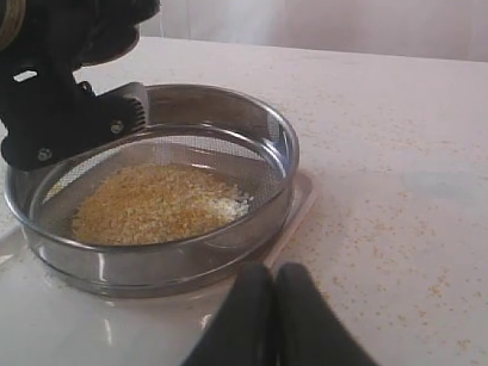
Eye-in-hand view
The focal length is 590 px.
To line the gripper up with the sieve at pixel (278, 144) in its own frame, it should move 1.5 centimetres to the right and 7.9 centimetres down.
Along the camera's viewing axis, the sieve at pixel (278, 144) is 45.5 centimetres out.
